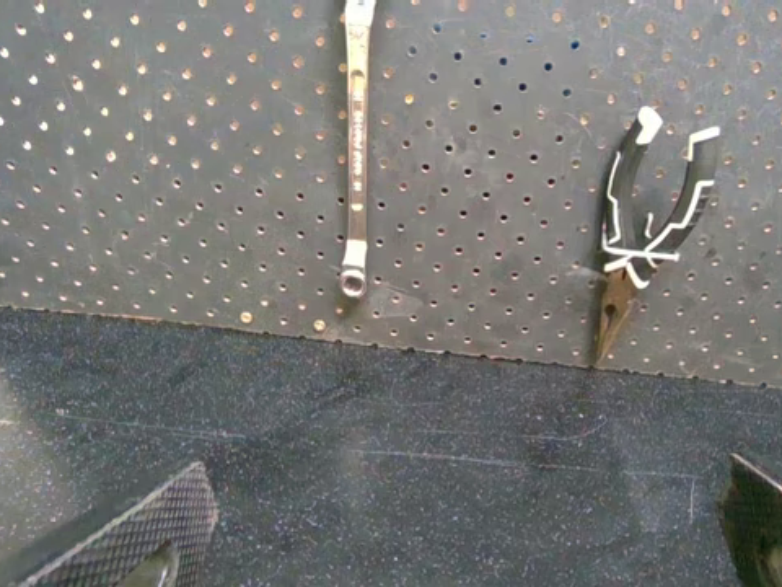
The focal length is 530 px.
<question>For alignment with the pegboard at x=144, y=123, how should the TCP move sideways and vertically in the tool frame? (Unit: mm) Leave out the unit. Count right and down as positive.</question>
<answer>-204, -25</answer>
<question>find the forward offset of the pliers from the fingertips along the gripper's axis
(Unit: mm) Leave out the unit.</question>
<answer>229</answer>
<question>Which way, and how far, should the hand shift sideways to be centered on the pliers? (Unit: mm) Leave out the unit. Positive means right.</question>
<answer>+94</answer>
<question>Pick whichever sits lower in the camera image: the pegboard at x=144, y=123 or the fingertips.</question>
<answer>the fingertips</answer>
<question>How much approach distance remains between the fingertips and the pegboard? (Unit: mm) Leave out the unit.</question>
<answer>248</answer>
